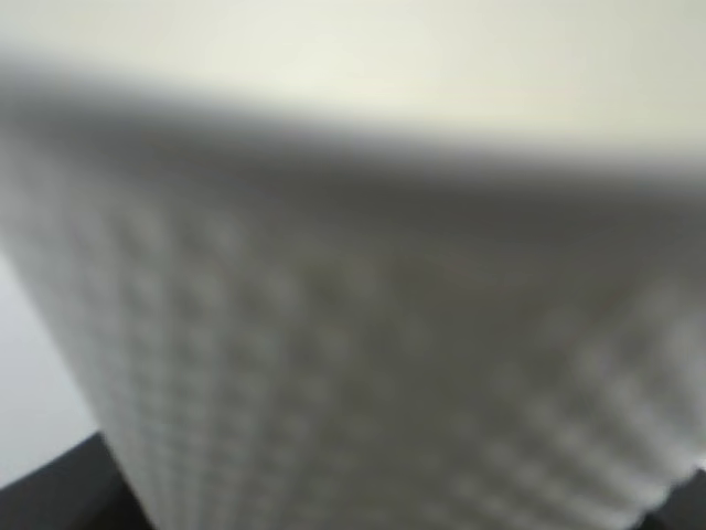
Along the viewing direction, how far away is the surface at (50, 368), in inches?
6.0 inches

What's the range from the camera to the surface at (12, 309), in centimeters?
16.8 centimeters

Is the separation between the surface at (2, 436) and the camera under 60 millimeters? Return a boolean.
False

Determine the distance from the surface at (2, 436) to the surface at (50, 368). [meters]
0.022 meters

